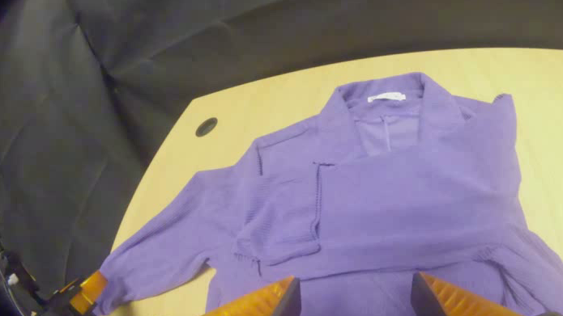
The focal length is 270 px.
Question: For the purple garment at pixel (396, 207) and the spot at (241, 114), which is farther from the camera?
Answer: The spot at (241, 114).

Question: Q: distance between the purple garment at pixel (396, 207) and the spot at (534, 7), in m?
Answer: Roughly 0.521 meters.

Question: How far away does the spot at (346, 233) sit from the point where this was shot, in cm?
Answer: Roughly 25.1 centimeters.

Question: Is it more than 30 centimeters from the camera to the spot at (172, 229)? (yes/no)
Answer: Yes.

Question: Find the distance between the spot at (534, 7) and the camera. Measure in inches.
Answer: Roughly 8.9 inches.

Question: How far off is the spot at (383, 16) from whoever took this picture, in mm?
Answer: Roughly 381 millimeters.

